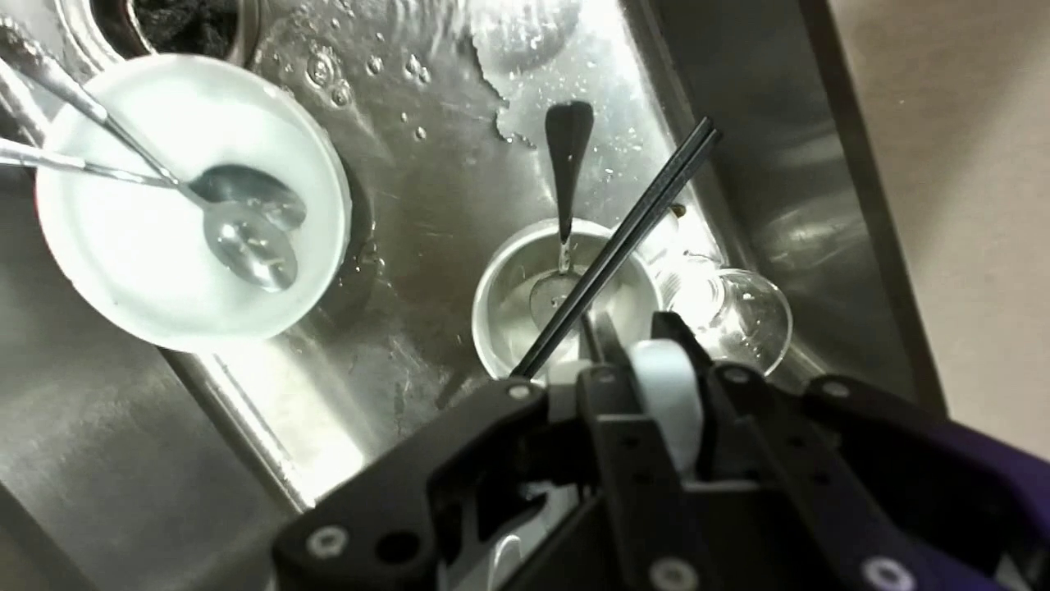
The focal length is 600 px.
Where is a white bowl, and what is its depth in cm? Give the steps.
Location: (213, 117)
Opposite edges: (127, 330), (265, 80)
Size in the image = sqrt((265 - 127)^2 + (330 - 80)^2) = 286 px
True size: about 16.5 cm
Distance from the camera = focal length * true size / size in the image = 600 * 16.5 / 286 = 34.6 cm
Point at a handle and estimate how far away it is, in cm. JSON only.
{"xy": [570, 116], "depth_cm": 26.0}
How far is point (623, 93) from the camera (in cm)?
38.3
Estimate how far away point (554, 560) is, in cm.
8.2
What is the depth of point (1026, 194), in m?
0.218
